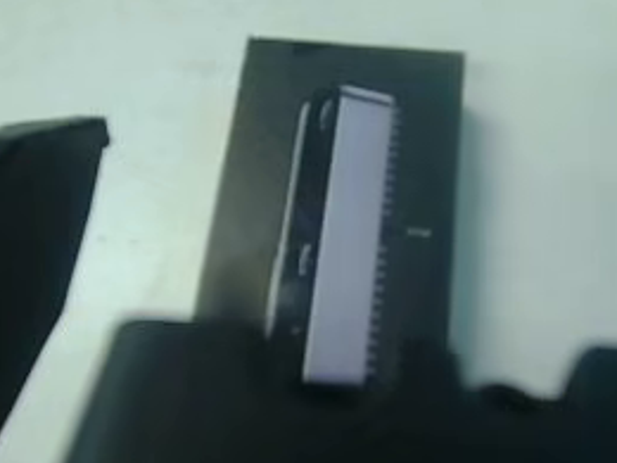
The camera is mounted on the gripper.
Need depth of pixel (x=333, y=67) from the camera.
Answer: Roughly 166 mm.
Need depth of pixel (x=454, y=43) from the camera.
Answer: Roughly 196 mm.
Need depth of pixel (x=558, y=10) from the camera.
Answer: Roughly 196 mm.
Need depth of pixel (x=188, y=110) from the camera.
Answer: Roughly 197 mm.
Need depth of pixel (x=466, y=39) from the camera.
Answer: Roughly 196 mm.
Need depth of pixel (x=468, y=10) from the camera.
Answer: Roughly 199 mm.
